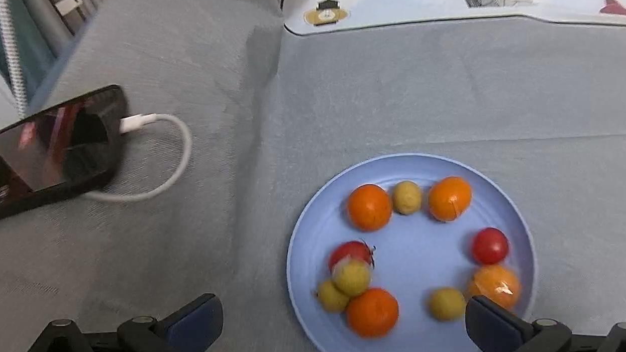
If you average the pixel positions of the yellow-green fruit near <447, 303> and the small yellow fruit near <350, 274>, is the result to the right or left of the small yellow fruit near <350, 274>?
Answer:
right
The yellow-green fruit near <447, 303> is not as close as the small yellow fruit near <350, 274> to which side edge of the photo, right or left?
Answer:
left
